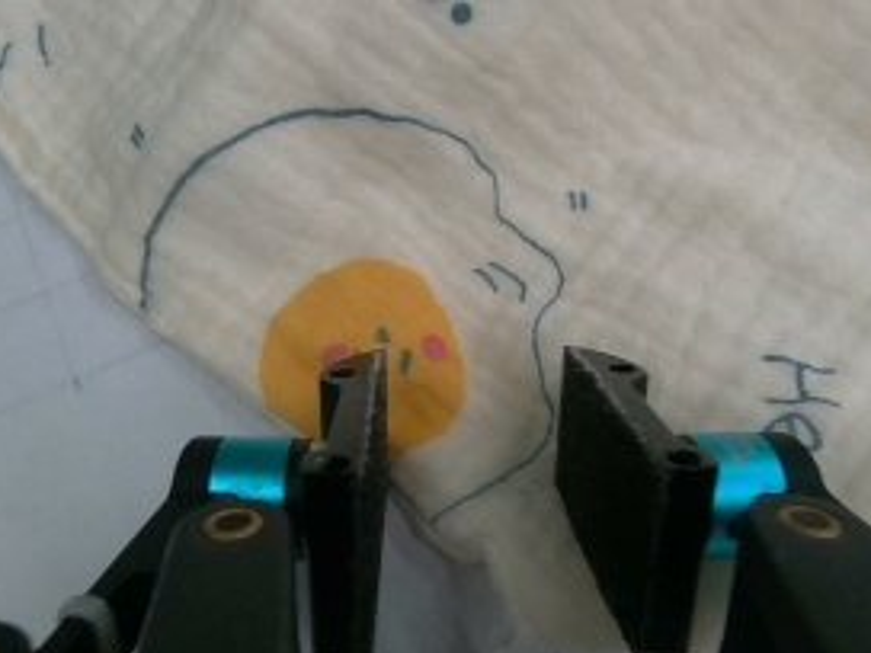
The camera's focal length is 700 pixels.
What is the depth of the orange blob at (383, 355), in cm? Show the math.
Real span ≈ 3.1 cm
Edges: (268, 331), (466, 373)
Span in pixels = sqrt((466 - 268)^2 + (373 - 331)^2) = 202 px
Distance = focal length * real span / span in pixels = 700 * 3.1 / 202 = 10.7 cm
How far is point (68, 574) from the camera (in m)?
0.106
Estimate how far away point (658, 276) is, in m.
0.101
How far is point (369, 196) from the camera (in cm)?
12.2
